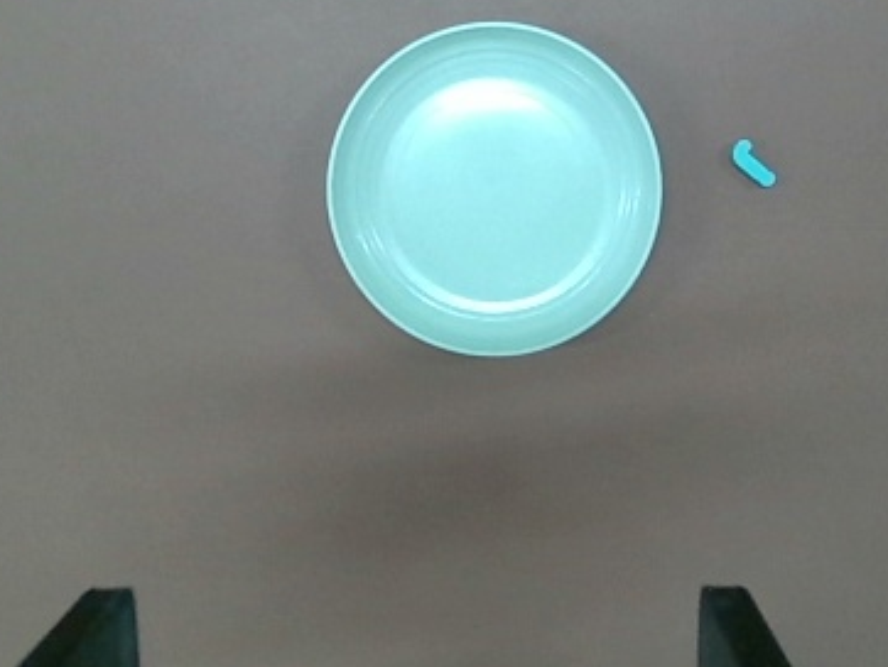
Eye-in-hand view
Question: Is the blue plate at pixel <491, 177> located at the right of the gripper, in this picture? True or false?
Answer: true

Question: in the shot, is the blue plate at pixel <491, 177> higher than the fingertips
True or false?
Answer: true

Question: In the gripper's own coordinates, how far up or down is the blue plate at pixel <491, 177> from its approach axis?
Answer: up: 6.9 centimeters

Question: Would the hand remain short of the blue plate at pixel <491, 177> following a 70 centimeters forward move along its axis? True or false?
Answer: false

